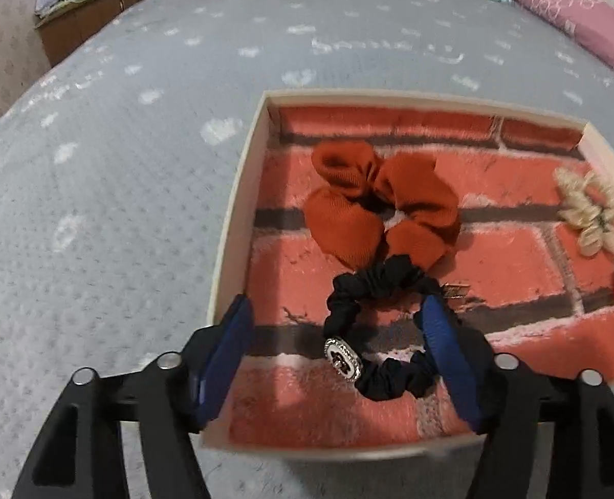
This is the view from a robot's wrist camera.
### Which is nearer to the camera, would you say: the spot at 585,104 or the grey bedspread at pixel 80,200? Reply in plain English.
Of the spot at 585,104 and the grey bedspread at pixel 80,200, nearest the camera position is the grey bedspread at pixel 80,200.

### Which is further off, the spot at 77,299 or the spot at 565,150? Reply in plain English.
Ranking the spot at 77,299 and the spot at 565,150 by depth, the farther comes out as the spot at 565,150.

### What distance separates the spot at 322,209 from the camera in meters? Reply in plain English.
The distance from the camera to the spot at 322,209 is 0.163 m.

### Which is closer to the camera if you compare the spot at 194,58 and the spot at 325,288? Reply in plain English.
Out of the spot at 194,58 and the spot at 325,288, closest to the camera is the spot at 325,288.

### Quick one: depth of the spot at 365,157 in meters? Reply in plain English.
From the viewpoint of this photo, the spot at 365,157 is 0.177 m away.

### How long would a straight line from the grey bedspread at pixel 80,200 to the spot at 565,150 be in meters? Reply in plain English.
distance from the grey bedspread at pixel 80,200 to the spot at 565,150 is roughly 0.466 m

